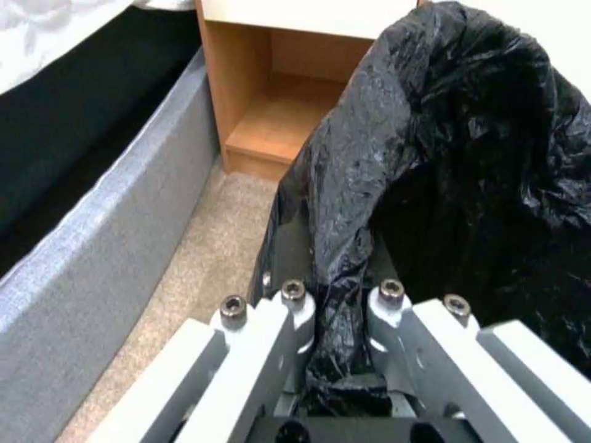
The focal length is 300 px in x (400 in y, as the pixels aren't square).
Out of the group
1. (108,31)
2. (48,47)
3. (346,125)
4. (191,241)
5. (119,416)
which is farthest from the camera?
(191,241)

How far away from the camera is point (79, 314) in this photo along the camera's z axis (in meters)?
0.411

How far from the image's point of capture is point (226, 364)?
70 millimetres

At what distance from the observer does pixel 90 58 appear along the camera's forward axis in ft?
1.370

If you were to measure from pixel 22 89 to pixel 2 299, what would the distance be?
0.604ft

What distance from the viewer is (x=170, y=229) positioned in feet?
1.891

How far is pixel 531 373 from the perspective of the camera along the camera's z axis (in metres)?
0.066

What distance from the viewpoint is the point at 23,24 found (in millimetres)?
303

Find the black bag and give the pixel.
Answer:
(468, 185)

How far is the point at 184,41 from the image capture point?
617mm

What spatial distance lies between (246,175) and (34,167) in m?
0.421

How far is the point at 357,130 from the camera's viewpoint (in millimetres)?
112

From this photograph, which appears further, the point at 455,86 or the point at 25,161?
the point at 25,161

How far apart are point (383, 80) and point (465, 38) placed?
0.040m

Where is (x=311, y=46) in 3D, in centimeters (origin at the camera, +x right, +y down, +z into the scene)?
(4.5, -35.9, 82.3)

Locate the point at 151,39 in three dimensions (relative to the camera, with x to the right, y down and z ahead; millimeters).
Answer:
(-254, -239, 524)

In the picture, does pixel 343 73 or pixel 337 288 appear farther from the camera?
pixel 343 73

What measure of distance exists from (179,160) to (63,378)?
1.045 feet
